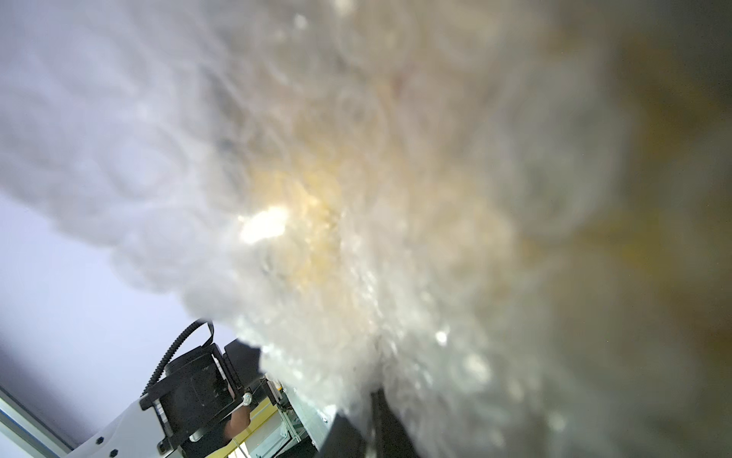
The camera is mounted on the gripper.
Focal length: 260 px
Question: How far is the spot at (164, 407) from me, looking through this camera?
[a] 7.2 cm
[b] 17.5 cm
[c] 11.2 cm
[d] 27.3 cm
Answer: d

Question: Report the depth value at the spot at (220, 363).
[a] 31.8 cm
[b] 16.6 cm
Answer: a

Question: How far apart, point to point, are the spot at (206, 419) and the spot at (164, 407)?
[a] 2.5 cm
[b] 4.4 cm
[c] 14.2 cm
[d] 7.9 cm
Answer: b

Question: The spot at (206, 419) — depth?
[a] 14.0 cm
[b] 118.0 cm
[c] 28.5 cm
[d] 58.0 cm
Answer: c

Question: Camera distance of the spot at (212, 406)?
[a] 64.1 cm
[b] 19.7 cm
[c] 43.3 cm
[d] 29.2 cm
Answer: d

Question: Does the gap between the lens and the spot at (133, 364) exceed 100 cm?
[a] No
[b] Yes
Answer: a

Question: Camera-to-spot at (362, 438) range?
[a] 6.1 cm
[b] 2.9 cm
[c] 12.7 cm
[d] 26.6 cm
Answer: a

